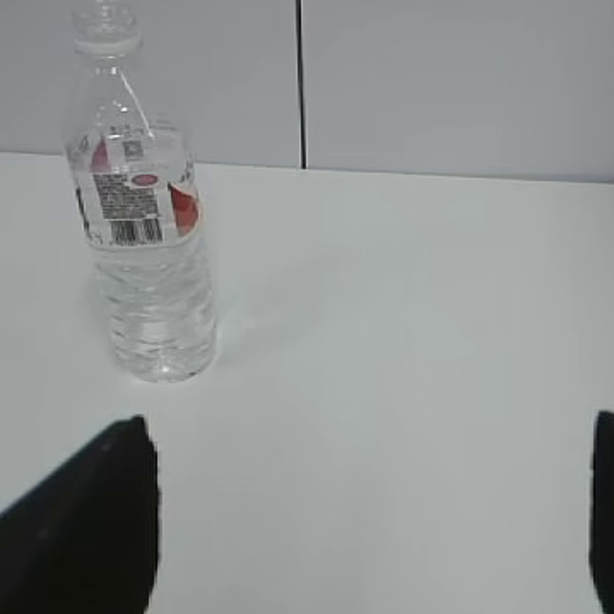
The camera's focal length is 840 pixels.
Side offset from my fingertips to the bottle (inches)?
Compared with the fingertips, the bottle sits off to the side by 4.7 inches to the left.

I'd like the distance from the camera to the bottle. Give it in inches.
The camera's distance to the bottle comes out to 17.0 inches.

